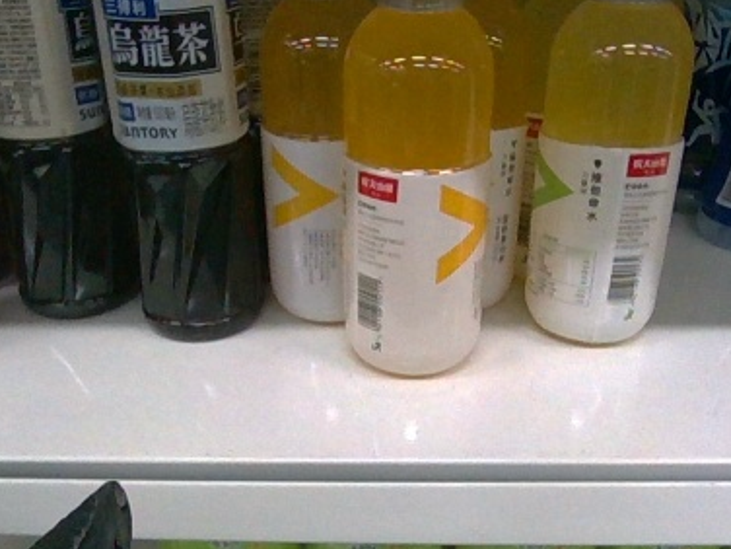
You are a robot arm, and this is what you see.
**The spot at column 656, row 240 vs the spot at column 619, row 516: is the first one farther from the camera? Answer yes or no.**
yes

**How far away from the viewer does the spot at column 471, row 222 sit?**
33.3 centimetres

**farther from camera: the spot at column 37, row 213 than the spot at column 350, row 49? Answer yes or no.**
yes

**How far away from the viewer does the spot at column 525, row 526 sit?**
31.1 centimetres

**Estimate the distance between the camera and the spot at column 531, row 493.**
30.7 centimetres

**how far is the spot at column 525, row 526 from the spot at column 471, row 222 in real life**
12.8 centimetres

